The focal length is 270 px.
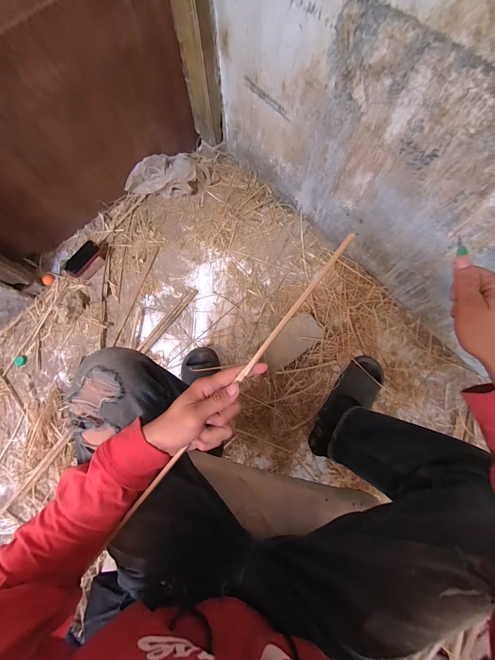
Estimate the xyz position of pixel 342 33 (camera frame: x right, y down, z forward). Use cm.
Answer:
(18.2, -57.2, 51.7)

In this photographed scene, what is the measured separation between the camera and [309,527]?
1.757 feet

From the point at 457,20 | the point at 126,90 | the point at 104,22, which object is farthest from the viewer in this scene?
the point at 126,90

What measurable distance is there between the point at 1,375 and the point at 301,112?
1.189m

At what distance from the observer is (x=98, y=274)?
3.060 feet

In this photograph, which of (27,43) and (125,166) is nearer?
(27,43)

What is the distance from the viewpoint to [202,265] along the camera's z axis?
960 mm

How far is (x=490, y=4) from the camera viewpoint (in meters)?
0.366

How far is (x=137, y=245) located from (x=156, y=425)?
82.2cm

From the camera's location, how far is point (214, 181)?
3.379 feet

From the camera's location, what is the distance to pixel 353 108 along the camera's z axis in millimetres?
594

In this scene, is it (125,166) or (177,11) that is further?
(125,166)

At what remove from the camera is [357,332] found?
2.840 feet

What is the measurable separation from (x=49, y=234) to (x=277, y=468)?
3.574ft

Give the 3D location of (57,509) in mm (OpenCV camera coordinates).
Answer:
(-230, 217, 324)

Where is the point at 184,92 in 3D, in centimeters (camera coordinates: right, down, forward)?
(-21.3, -80.0, 90.2)

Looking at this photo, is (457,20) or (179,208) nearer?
(457,20)

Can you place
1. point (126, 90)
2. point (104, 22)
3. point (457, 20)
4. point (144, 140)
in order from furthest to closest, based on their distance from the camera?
point (144, 140) → point (126, 90) → point (104, 22) → point (457, 20)

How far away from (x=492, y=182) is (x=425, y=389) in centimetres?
58.6

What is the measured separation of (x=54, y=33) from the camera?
1.961ft

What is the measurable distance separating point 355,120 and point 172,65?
2.031 feet

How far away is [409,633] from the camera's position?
13.09 inches

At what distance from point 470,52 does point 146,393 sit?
707 millimetres
